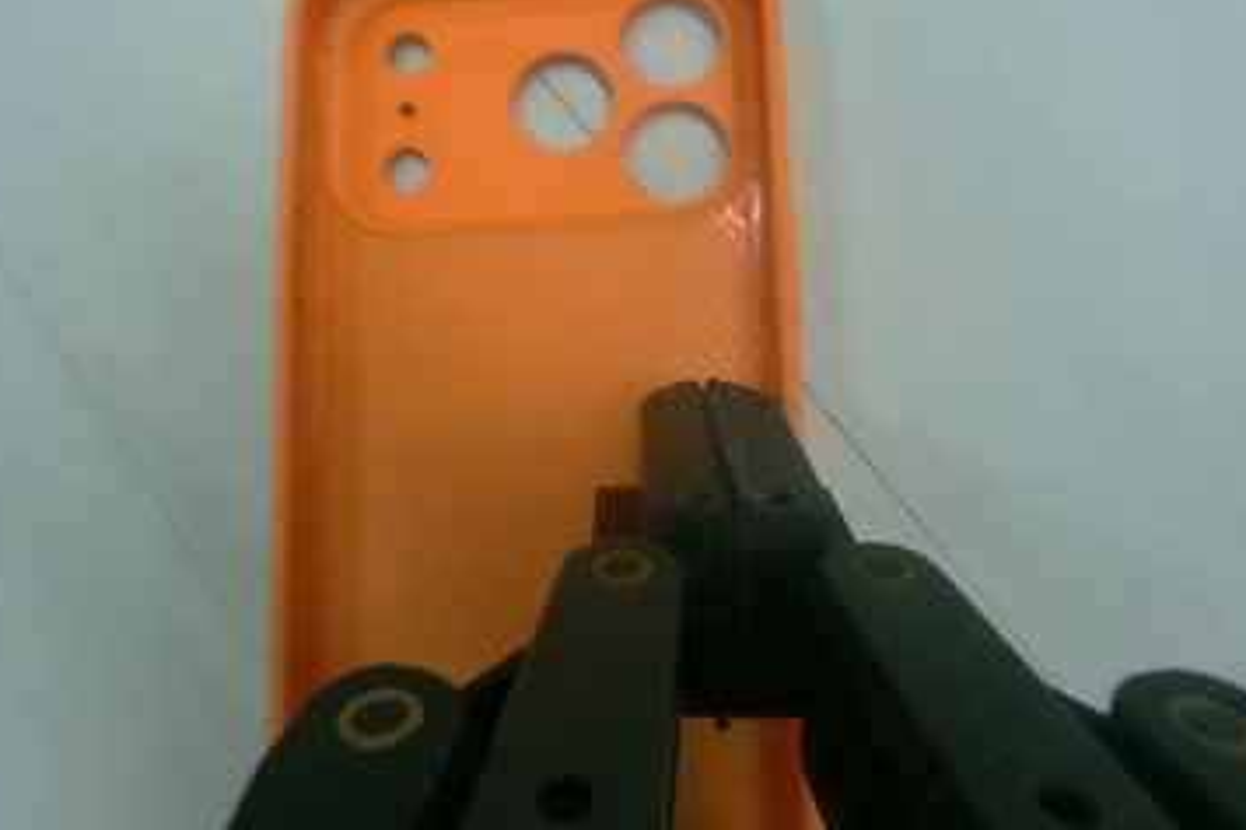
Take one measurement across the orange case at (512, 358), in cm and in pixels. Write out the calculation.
True span: about 8.0 cm
Endpoints: (281, 358), (796, 358)
Span in the image = 796 - 281 = 515 px
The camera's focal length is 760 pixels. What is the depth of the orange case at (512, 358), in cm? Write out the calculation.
Distance from the camera = focal length * true span / span in the image = 760 * 8.0 / 515 = 11.8 cm
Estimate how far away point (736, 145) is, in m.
0.121
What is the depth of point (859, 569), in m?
0.070
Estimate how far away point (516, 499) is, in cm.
11.7
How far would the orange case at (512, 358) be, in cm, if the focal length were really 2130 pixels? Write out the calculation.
Distance from the camera = focal length * true span / span in the image = 2130 * 8.0 / 515 = 33.1 cm
